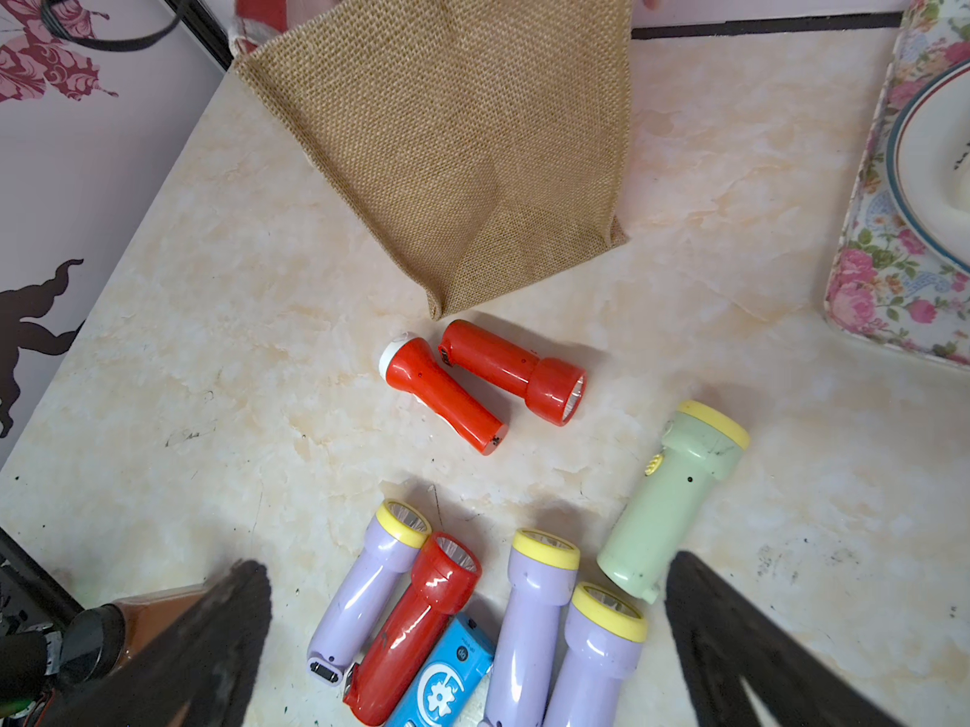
Q1. Could a small rightward step, from the camera's view, help line the gripper up with the green flashlight near x=706, y=440?
A1. yes

Q2. Turn the photo upside down with a half-turn. Is the lilac flashlight near x=399, y=528 then to the left or right of the green flashlight near x=706, y=440?
A2. right

